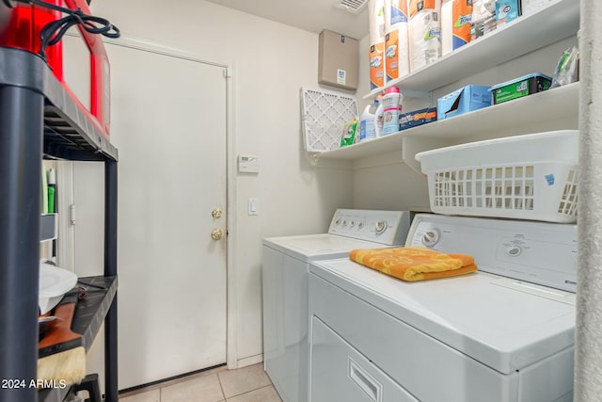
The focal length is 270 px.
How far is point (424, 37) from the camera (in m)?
1.330
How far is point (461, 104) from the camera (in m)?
1.126
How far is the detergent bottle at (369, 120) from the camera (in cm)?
167.5
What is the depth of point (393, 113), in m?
1.507
